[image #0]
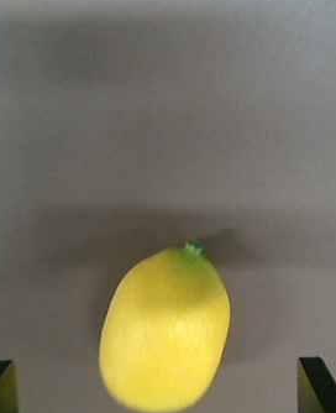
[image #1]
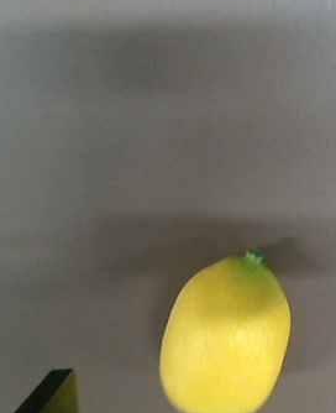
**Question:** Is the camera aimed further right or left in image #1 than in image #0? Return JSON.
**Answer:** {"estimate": "left"}

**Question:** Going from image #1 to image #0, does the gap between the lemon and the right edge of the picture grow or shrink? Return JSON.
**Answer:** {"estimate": "grow"}

